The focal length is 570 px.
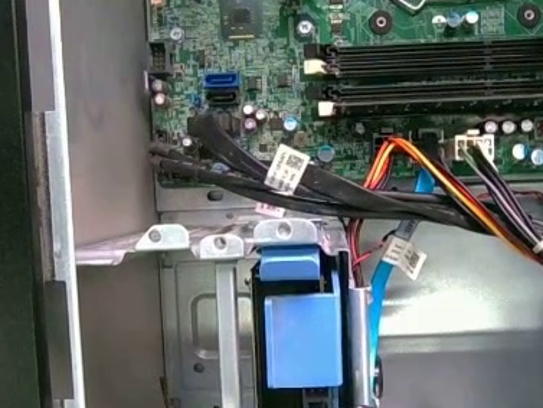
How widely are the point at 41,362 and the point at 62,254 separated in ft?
0.092

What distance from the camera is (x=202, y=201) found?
1.007ft

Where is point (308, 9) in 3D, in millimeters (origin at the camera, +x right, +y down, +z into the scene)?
(19, -99, 292)

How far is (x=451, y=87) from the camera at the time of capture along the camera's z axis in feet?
0.910

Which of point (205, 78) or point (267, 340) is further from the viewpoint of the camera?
point (205, 78)

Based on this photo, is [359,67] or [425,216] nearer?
[425,216]

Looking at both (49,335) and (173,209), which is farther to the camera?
(173,209)

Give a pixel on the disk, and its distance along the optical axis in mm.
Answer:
[357,346], 165 mm

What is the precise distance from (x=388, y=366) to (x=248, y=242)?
0.612 ft

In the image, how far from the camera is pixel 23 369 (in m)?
0.147

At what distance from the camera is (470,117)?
11.10 inches

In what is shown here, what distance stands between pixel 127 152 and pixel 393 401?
195 mm

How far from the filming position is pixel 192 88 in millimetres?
298

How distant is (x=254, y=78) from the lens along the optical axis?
293 millimetres

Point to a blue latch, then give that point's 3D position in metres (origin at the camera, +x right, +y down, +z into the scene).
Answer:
(303,336), at (0.009, 0.037, 0.157)

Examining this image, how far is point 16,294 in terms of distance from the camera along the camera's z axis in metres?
0.146

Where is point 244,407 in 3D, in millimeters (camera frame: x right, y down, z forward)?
(-8, 59, 165)

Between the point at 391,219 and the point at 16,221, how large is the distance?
167mm

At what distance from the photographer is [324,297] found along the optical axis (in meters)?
0.158
